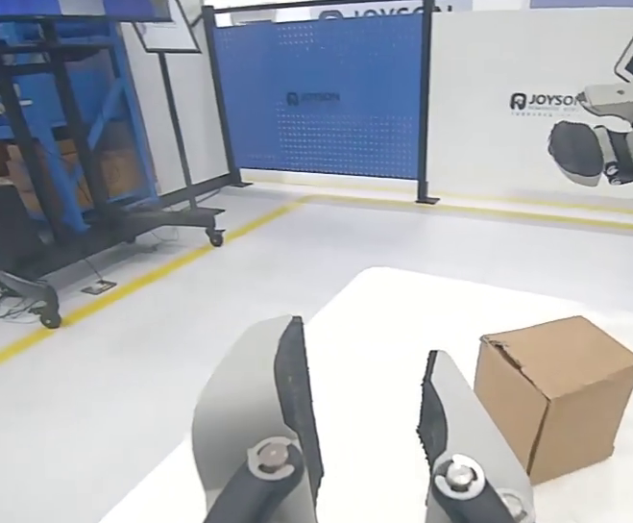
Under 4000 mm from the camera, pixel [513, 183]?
yes

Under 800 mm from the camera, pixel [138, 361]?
no

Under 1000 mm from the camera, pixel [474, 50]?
no

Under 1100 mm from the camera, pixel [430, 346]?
yes

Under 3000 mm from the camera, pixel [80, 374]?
yes

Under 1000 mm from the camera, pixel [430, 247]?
no

